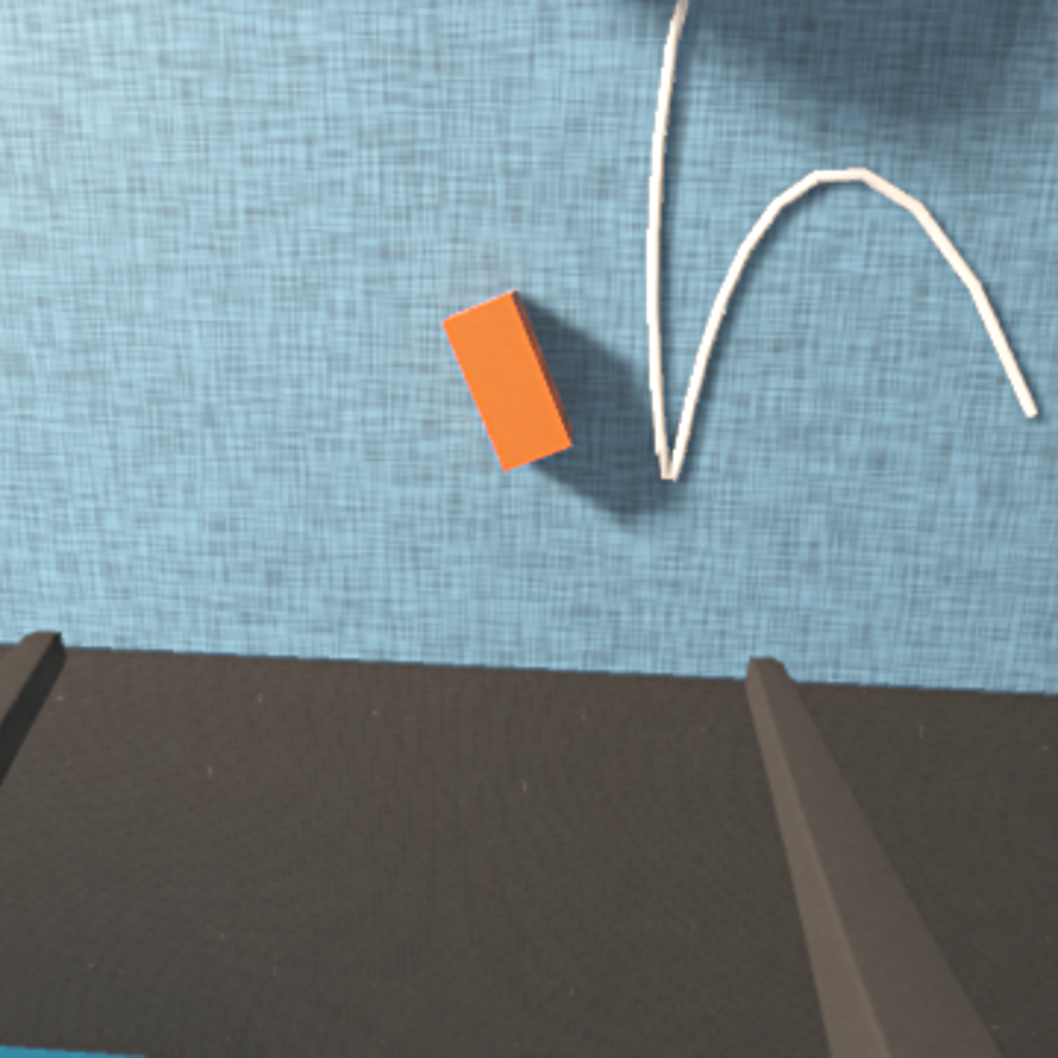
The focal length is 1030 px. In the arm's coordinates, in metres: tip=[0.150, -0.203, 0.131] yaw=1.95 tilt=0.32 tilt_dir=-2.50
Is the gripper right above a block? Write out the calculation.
Block: pixel (509, 380)
Spot straight below the gripper: (517, 412)
Gap right in the image: about -0.003 m
Gap up in the image: about 0.010 m
Image right, in the arm's axes = (cos(yaw), sin(yaw)) = (cos(1.95), sin(1.95)) = (-0.370, 0.929)
Image up, in the arm's axes = (-sin(yaw), cos(yaw)) = (-0.929, -0.370)
Move = gap right * image right + gap up * image up = -0.003 * (-0.370, 0.929) + 0.010 * (-0.929, -0.370) = (-0.008, -0.006) m
Goal = tip + move = (0.150, -0.203) + (-0.008, -0.006) = (0.142, -0.209) m
Distance to move = sqrt((-0.008)^2 + (-0.006)^2) = 0.010 m
Lined up (within 0.02 m)? 0.010 < 0.02, so yes
